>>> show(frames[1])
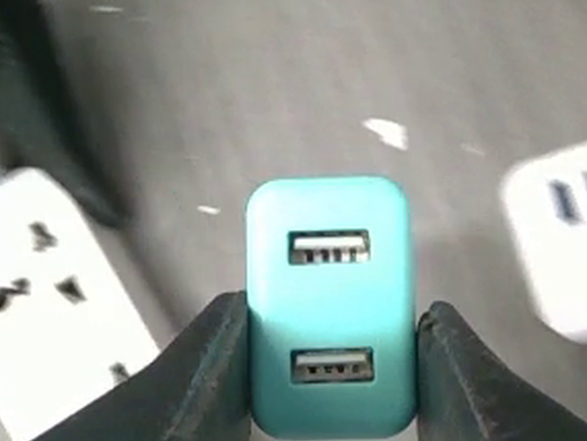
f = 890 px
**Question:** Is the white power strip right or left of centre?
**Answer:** Left

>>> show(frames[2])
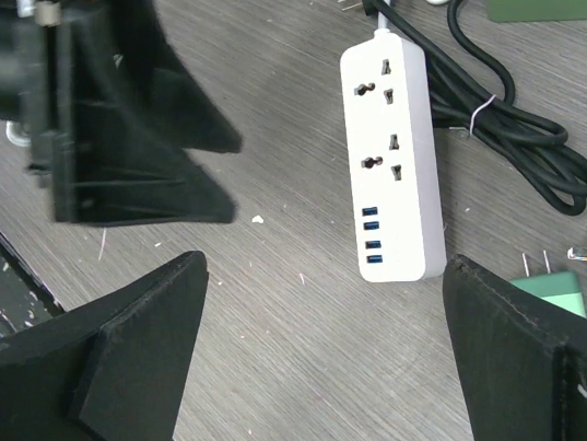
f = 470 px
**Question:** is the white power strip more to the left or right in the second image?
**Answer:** Right

